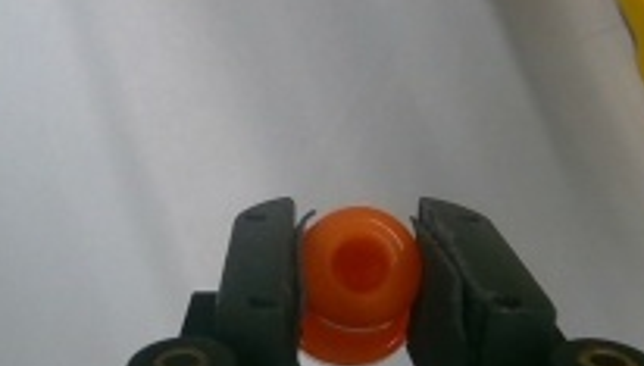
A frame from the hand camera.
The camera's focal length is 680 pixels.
Which is nearer in depth, the point at (79, 336) or the point at (273, 326)? -> The point at (273, 326)
For this image, determine the depth of the point at (186, 236). Answer in millimeters. -> 253 millimeters
Which one is more distant from the lens: the point at (110, 358) or the point at (614, 355)? -> The point at (110, 358)
From the camera's point of view, is the point at (157, 364) more than 100 millimeters away? Write 1 for yes and 0 for no. -> 0
